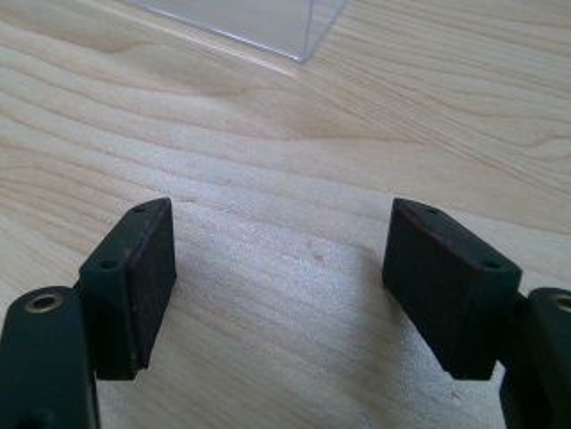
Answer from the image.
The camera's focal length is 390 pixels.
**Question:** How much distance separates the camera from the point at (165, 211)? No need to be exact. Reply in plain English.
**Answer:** Measured from the camera, the point at (165, 211) is 9 cm away.

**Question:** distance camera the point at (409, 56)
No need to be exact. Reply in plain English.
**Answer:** The point at (409, 56) has a depth from the camera of 16 cm.

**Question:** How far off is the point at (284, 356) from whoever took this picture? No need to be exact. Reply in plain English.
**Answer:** The z-distance from the camera to the point at (284, 356) is 10 cm.

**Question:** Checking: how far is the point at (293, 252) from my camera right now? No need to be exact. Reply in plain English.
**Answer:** The camera sees the point at (293, 252) at a depth of 11 cm.

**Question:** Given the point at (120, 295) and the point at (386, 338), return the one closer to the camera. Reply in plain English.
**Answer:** In this photo, of the point at (120, 295) and the point at (386, 338), the one closer to the camera is the point at (120, 295).

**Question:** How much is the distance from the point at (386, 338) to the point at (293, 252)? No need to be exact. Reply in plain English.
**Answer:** The distance separating the point at (386, 338) and the point at (293, 252) is roughly 3 cm.

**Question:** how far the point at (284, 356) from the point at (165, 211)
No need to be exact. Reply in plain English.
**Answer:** The direct distance between the point at (284, 356) and the point at (165, 211) works out to 5 cm.

